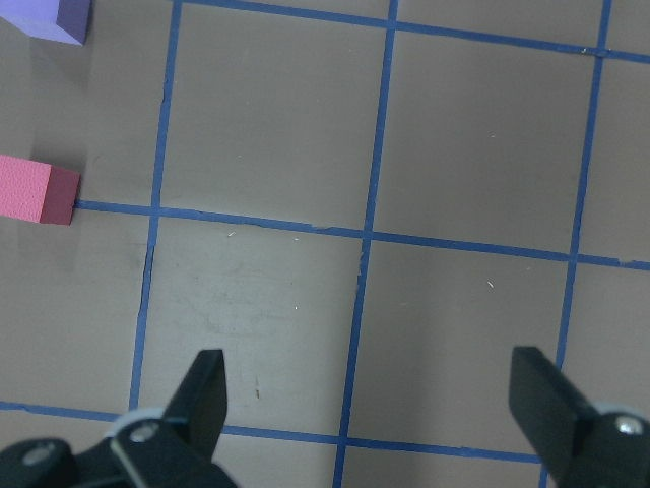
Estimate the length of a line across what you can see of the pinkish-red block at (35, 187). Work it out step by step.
True size ~ 5.7 cm
Opposite edges: (29, 220), (40, 163)
Size in pixels = sqrt((40 - 29)**2 + (220 - 163)**2) = 58 px
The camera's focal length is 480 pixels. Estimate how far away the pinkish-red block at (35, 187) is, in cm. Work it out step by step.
Depth = focal length * true size / size in pixels = 480 * 5.7 / 58 = 47.2 cm
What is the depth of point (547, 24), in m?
0.54
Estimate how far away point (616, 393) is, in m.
0.55
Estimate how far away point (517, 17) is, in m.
0.54
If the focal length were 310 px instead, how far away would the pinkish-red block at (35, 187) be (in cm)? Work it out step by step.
Depth = focal length * true size / size in pixels = 310 * 5.7 / 58 = 30.5 cm
